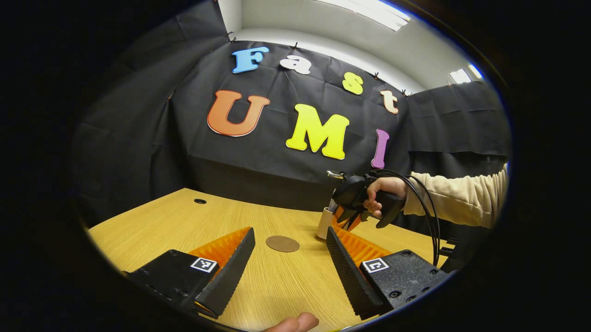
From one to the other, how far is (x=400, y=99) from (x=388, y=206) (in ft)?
4.312

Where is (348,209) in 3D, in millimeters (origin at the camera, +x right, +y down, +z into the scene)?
(129, 104, 317)

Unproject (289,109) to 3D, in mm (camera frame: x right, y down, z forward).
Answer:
(-23, -358, 714)

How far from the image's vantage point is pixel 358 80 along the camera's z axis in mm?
869

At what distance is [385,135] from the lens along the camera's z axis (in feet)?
2.767

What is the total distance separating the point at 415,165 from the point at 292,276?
3.635 ft

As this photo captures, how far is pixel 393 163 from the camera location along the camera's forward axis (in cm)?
85.0

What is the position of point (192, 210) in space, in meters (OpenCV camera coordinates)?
(-0.313, 0.141, 0.364)

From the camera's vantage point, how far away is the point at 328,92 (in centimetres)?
79.5

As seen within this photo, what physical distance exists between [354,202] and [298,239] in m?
0.198

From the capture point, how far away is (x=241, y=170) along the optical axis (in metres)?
0.621

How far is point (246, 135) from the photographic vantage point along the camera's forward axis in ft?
2.076

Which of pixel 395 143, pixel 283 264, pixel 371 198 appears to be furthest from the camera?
pixel 395 143

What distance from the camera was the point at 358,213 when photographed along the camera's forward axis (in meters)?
0.328

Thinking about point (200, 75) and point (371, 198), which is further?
point (200, 75)

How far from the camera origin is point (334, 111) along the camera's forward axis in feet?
2.586

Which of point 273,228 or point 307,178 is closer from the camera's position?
point 273,228

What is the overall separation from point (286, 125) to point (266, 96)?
8.58 inches

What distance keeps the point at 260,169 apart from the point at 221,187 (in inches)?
7.98

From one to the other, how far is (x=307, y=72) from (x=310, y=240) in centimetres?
102.8

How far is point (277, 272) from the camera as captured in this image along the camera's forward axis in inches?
8.35

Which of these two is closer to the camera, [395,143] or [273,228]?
[273,228]

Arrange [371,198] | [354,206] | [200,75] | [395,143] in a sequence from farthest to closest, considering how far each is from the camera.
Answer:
[395,143], [200,75], [354,206], [371,198]
